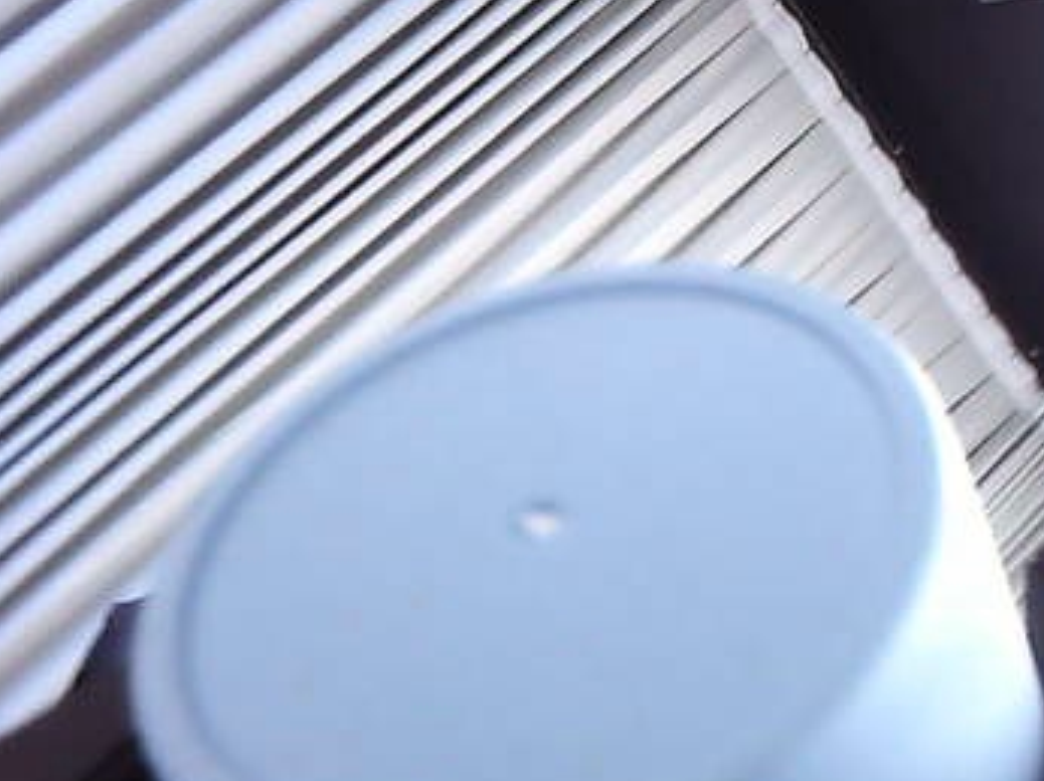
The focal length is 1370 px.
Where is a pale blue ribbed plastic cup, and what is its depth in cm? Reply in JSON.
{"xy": [586, 698], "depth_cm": 8.3}
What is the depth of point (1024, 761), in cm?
9.3
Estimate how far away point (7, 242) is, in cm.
239.5
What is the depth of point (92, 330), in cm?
250.4
